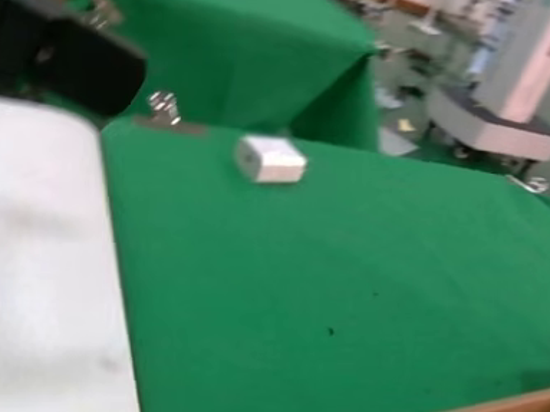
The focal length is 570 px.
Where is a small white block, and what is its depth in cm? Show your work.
Pixel: (272, 160)
Opposite edges: (234, 159), (306, 159)
Span in pixels = 306 − 234 = 72 px
Physical span ≈ 7.1 cm
Depth = focal length × physical span ÷ span in pixels = 570 × 7.1 ÷ 72 = 56.2 cm
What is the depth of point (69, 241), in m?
0.390
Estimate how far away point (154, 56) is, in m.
0.971
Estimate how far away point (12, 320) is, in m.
0.317
